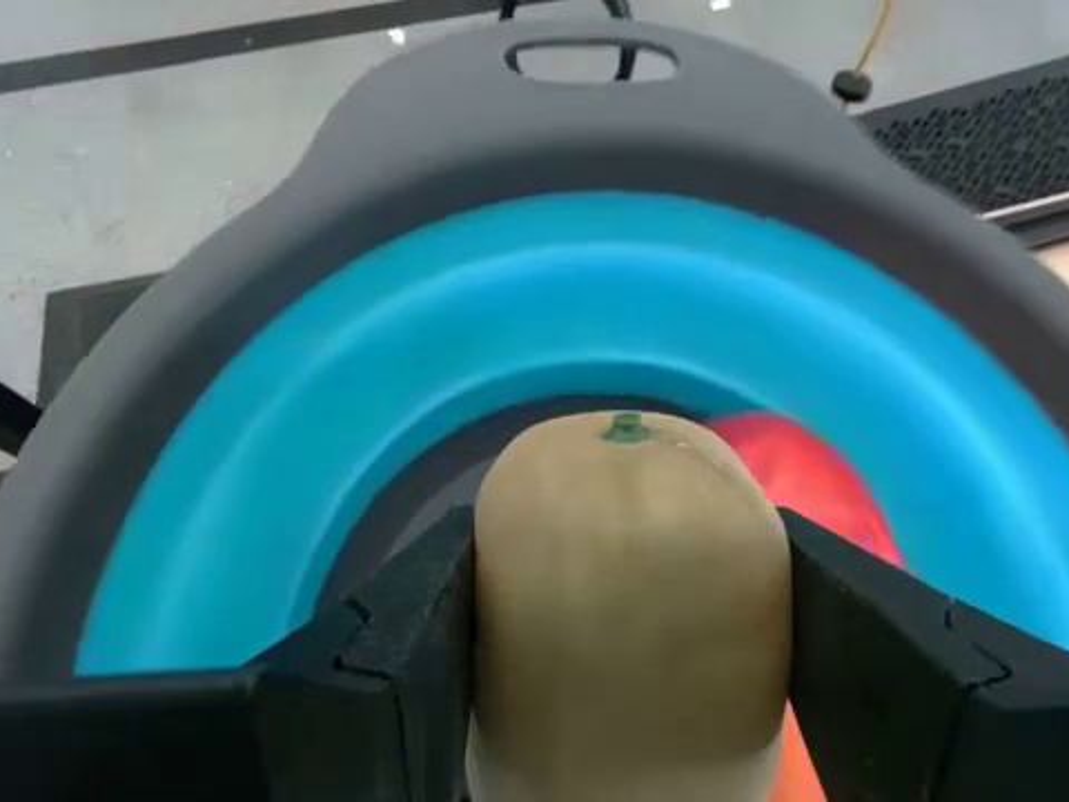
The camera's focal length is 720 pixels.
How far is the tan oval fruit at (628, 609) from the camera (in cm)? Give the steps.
Physical span: about 3.9 cm
Edge pixels: (478, 604), (790, 615)
Span in the image = sqrt((790 - 478)^2 + (615 - 604)^2) = 312 px
Distance from the camera = focal length * physical span / span in the image = 720 * 3.9 / 312 = 9.0 cm
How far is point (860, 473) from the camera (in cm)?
15.5
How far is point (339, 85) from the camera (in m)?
1.44
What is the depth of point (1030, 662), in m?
0.06
